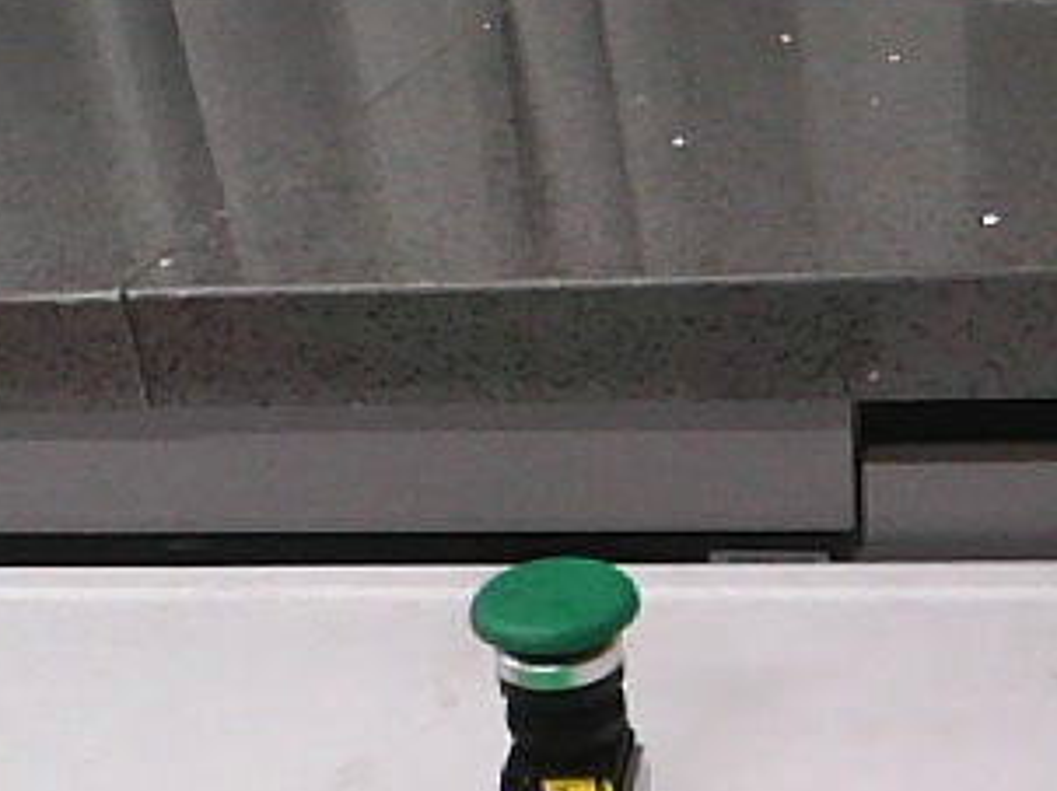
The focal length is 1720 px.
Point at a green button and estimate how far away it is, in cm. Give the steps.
Location: (551, 607)
Edges: (474, 609), (635, 609)
Apparent size = 635 − 474 = 161 px
True size ≈ 3.6 cm
Depth = focal length × true size ÷ apparent size = 1720 × 3.6 ÷ 161 = 38.5 cm
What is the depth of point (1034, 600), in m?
0.53
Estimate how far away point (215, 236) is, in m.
0.59
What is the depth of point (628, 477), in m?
0.56
